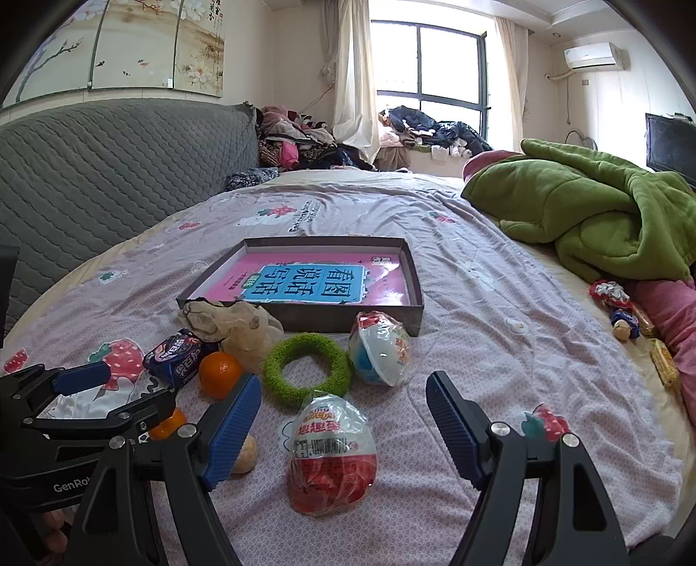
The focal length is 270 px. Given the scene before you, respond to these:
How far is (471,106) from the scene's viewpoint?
2.469 meters

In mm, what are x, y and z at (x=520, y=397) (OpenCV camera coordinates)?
(156, 82, 190)

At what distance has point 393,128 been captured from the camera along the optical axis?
2399 millimetres

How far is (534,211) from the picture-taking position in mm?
538

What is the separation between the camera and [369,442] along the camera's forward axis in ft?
0.463

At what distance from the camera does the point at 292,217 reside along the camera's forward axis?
655mm

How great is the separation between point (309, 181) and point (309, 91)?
1.802m

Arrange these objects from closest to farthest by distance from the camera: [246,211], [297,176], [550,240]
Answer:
1. [550,240]
2. [246,211]
3. [297,176]

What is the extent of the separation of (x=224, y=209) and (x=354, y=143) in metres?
1.864

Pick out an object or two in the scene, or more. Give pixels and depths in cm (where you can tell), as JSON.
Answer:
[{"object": "pink book", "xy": [304, 283], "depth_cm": 37.6}, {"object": "blue-white egg toy", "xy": [380, 348], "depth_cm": 20.1}, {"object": "red wrapped egg toy", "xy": [332, 453], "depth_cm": 13.0}, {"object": "grey quilted headboard", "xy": [108, 174]}, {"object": "shallow grey box", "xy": [339, 320], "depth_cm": 27.9}, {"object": "green blanket", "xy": [587, 209]}]

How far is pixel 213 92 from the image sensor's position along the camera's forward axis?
124.4 cm

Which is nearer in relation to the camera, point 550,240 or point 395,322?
point 395,322

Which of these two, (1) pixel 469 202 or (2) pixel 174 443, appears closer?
(2) pixel 174 443

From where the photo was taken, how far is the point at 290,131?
1736 mm

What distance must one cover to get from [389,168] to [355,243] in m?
2.444

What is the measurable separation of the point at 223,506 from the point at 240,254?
1.392 ft

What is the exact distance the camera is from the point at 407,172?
2.256 meters

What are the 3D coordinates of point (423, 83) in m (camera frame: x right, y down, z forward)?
(0.996, -2.827, 2.438)
